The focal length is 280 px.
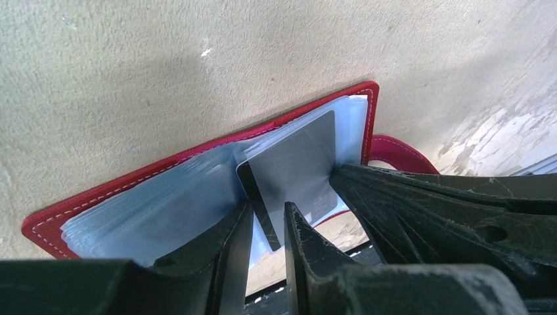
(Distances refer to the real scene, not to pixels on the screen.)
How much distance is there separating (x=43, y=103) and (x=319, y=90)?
4.00 inches

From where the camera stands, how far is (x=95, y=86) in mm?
86

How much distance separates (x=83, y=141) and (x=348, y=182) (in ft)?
0.399

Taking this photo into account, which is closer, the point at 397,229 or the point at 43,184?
the point at 43,184

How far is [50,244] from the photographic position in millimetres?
109

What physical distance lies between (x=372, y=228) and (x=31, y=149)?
0.497ft

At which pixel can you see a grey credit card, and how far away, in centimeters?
(295,165), 14.7 centimeters

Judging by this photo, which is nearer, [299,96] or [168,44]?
[168,44]

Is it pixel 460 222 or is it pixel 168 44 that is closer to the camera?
pixel 168 44

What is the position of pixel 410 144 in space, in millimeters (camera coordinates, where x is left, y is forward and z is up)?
(-92, 203, 12)

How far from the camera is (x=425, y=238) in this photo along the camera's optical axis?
5.13 inches

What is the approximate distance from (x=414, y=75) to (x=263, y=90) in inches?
3.66

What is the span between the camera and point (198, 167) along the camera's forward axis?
12.1 centimetres

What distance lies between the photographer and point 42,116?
8.5 cm

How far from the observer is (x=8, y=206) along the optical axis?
0.096m

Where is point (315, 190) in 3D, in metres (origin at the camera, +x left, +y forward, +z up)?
(-0.019, 0.168, -0.018)

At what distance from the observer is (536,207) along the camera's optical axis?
0.107 meters

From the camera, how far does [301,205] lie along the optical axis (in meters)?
0.168
